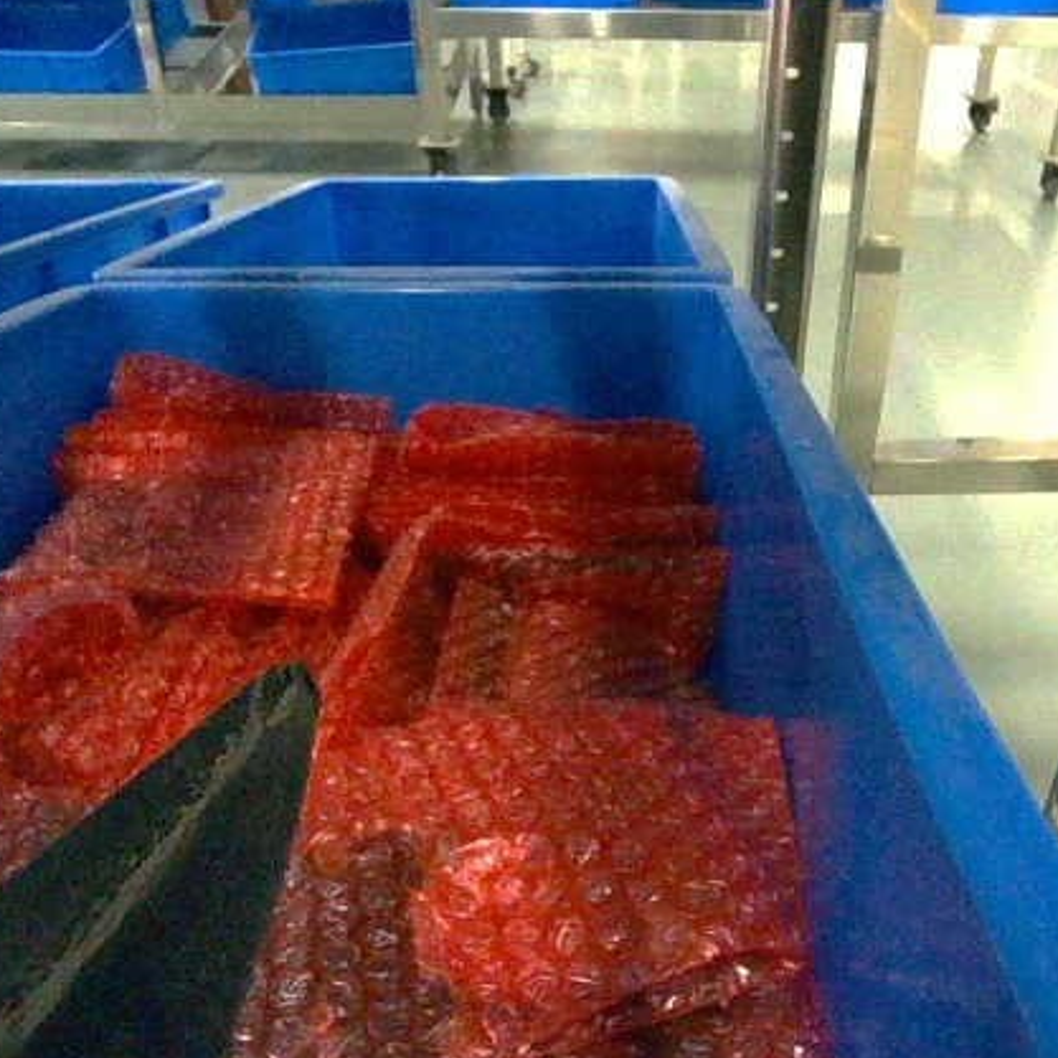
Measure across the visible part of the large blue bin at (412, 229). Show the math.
Real span ≈ 34.1 cm
Opposite edges: (196, 229), (706, 229)
Span in pixels = 706 - 196 = 510 px
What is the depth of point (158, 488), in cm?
43.9
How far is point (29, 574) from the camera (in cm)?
39.2
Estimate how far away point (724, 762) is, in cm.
29.5
